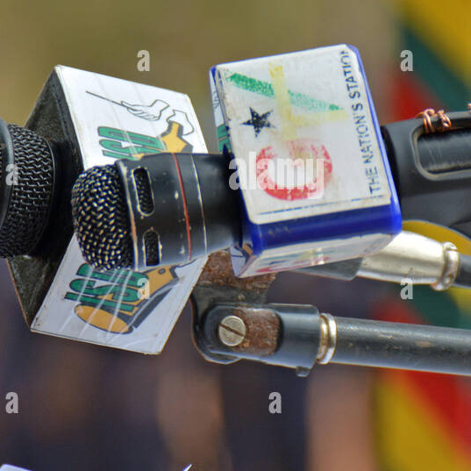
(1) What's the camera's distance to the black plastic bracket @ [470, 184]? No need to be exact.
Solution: 15 in
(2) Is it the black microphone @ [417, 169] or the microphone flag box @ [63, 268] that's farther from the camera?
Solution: The microphone flag box
